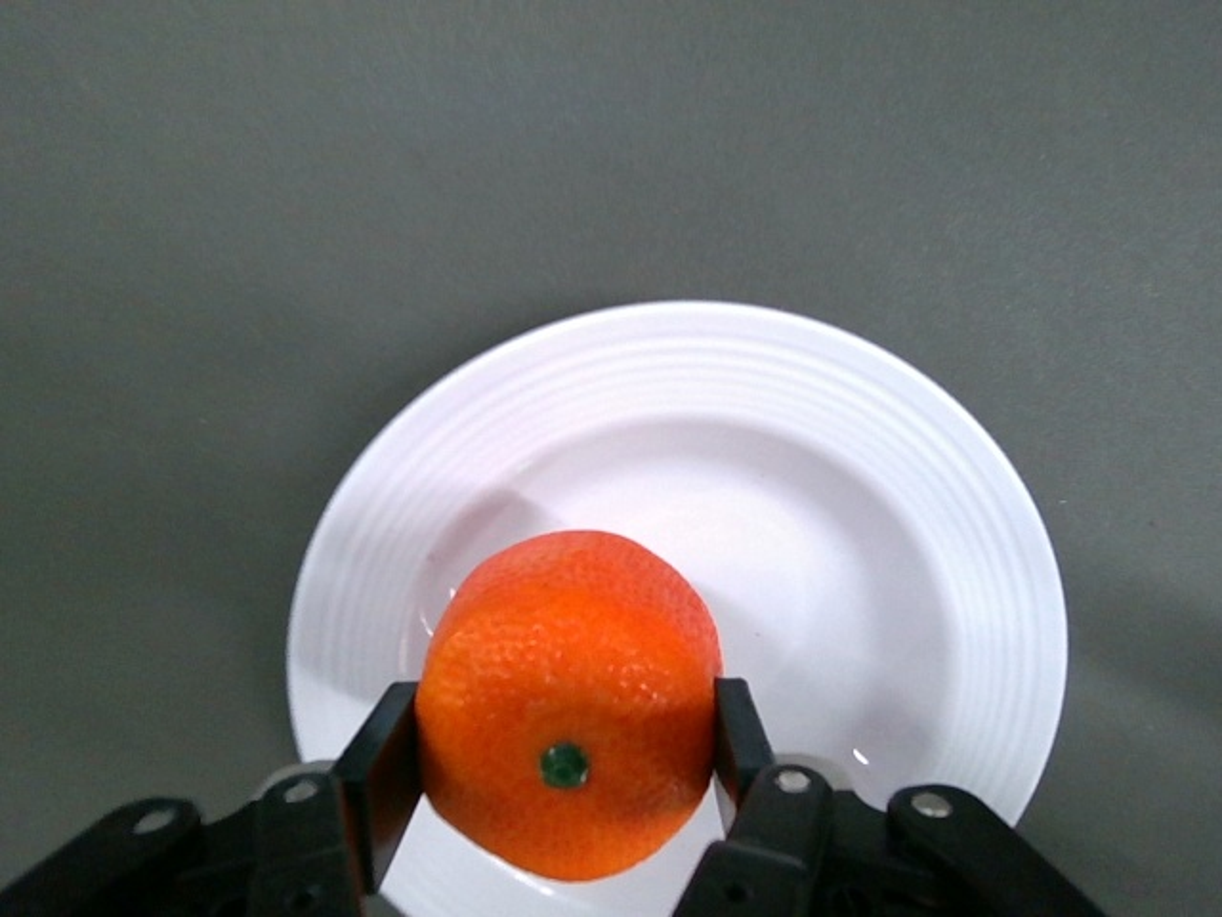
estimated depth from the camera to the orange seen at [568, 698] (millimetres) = 134
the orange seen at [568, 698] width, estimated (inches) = 2.2
